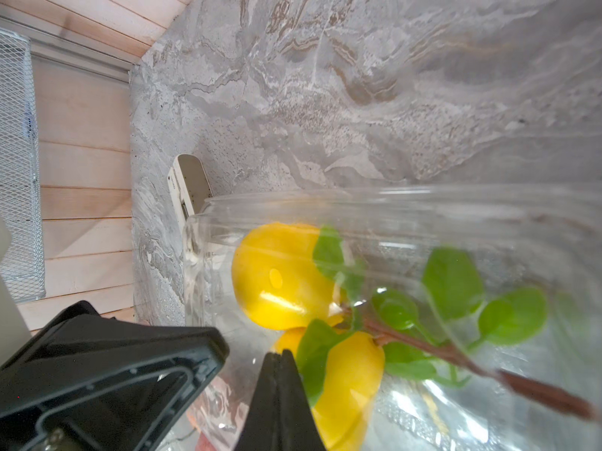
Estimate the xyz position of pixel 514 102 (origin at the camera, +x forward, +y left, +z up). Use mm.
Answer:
(105, -82, 45)

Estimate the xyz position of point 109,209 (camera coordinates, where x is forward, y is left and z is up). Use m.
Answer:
(0.473, 0.384, 0.029)

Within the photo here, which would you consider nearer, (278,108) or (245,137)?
(278,108)

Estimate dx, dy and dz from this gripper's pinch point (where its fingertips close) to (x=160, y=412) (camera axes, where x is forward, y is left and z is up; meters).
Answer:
(0.006, 0.051, -0.024)

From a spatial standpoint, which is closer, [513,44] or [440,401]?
[513,44]

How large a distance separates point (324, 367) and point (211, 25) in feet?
0.977

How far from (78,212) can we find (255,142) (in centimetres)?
44.5

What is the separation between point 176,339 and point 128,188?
0.511 meters

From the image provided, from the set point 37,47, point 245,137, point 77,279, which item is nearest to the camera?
point 245,137

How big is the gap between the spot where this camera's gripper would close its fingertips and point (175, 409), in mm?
53

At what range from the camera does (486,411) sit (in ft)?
0.383

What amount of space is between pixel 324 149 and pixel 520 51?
9.4 cm

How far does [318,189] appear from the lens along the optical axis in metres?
0.170

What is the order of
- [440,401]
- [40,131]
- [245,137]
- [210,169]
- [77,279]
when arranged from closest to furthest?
[440,401]
[245,137]
[210,169]
[40,131]
[77,279]

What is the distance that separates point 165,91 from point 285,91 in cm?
24.3

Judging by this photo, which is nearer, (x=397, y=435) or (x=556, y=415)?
(x=556, y=415)

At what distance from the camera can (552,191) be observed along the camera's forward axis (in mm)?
100

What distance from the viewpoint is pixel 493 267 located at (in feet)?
0.358

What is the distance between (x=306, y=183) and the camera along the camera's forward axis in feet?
0.578

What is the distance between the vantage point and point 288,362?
0.085 metres

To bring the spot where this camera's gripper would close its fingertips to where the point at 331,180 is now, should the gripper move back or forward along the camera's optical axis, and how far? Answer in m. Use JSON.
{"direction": "forward", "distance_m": 0.067}

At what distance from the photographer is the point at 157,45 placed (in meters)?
0.343

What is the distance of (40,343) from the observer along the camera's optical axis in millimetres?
100

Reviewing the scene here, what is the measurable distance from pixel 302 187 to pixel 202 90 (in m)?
0.179

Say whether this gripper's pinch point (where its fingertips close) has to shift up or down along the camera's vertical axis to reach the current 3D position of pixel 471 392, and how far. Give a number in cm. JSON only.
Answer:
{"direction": "down", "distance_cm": 1.9}

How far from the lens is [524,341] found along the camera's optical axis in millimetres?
104

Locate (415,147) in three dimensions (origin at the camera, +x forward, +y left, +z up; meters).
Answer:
(0.129, -0.056, 0.036)
